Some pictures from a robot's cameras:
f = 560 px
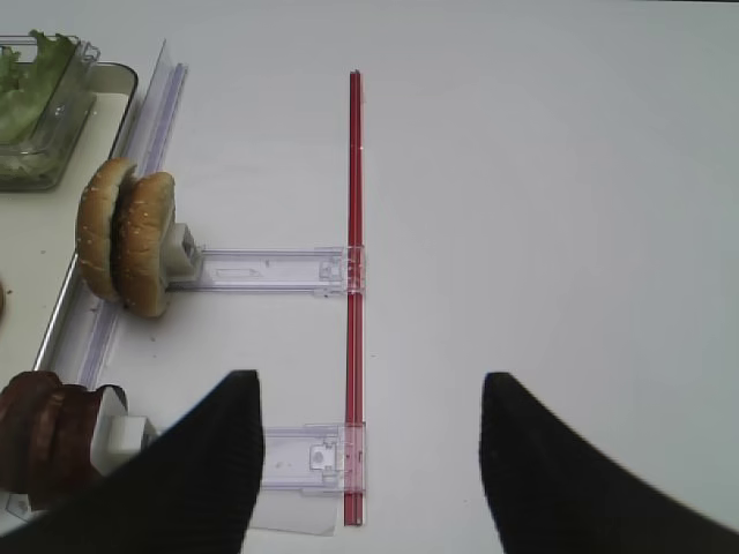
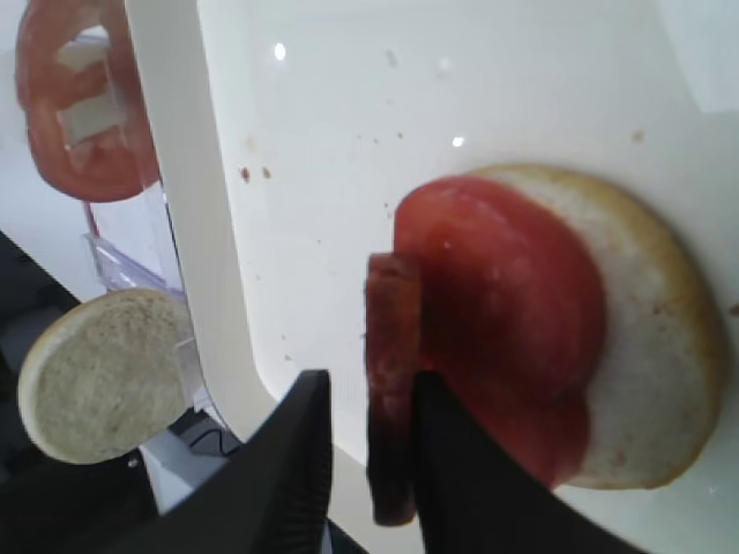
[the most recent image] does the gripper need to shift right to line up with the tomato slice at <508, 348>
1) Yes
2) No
1)
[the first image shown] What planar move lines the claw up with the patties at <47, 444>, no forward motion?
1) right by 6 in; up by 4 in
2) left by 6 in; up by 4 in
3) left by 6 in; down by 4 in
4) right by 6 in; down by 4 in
3)
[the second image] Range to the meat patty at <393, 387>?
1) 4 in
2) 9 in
1)
